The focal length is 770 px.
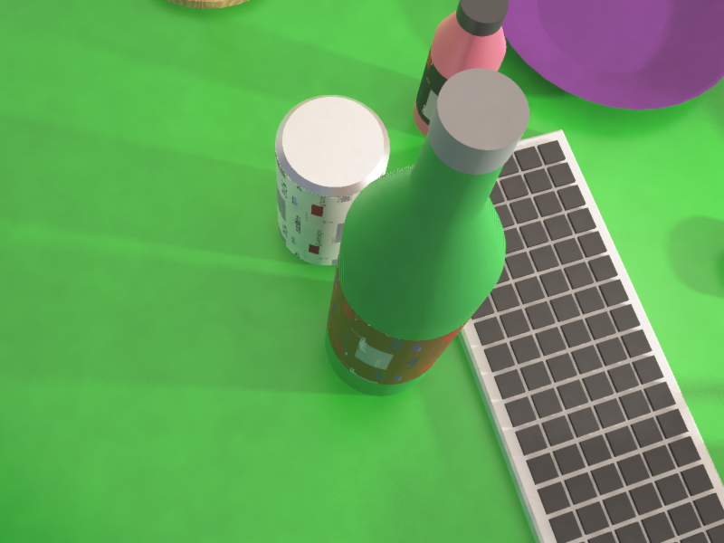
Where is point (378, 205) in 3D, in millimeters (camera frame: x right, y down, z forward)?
(7, -28, 326)

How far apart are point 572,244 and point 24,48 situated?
1.413 feet

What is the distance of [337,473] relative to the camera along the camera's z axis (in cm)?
49.8

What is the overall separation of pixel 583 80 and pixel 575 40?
0.045 m

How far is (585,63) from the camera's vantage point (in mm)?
617

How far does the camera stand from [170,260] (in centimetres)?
53.6

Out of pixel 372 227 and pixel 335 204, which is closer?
pixel 372 227

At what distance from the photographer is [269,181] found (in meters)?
0.563

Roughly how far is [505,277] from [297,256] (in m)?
0.145

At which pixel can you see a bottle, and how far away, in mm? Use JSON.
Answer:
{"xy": [424, 241], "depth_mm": 308}

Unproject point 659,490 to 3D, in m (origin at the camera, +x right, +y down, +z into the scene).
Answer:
(0.191, 0.141, 0.498)

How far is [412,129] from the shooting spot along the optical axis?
58.7 centimetres

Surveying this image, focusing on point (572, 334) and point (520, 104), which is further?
point (572, 334)

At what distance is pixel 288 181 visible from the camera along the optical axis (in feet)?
1.447

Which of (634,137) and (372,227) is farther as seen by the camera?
(634,137)

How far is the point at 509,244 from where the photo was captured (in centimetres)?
54.4

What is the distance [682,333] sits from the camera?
0.552m

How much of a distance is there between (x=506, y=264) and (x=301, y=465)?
7.71 inches
